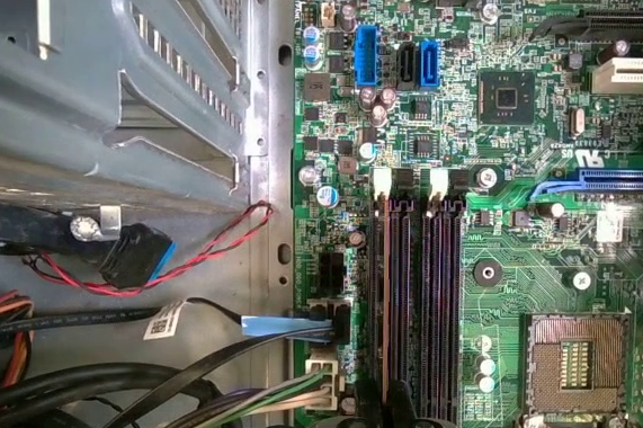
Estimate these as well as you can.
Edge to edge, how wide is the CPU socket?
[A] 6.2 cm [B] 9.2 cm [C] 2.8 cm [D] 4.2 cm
[D]
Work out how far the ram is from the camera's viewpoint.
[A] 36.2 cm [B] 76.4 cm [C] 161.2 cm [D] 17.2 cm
[D]
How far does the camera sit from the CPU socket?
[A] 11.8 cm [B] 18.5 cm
[B]
